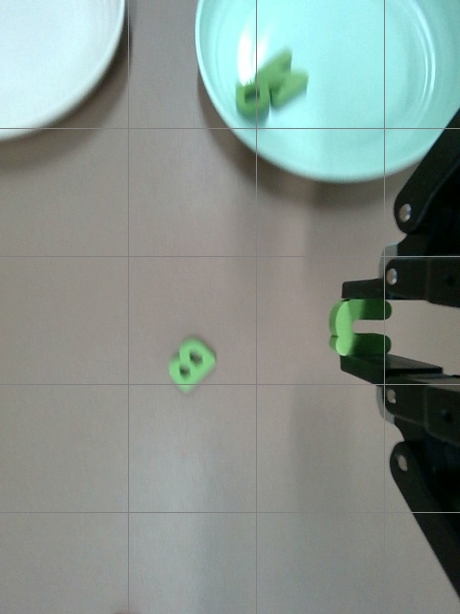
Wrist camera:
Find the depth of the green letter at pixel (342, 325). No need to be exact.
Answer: 15 cm
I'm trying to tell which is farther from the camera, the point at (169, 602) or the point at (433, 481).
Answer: the point at (169, 602)
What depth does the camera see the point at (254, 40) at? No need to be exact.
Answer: 26 cm
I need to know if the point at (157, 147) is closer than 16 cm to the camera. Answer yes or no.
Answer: no
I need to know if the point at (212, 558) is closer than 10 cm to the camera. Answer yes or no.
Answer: no
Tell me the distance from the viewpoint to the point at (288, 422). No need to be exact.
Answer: 26 cm
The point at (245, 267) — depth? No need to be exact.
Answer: 26 cm
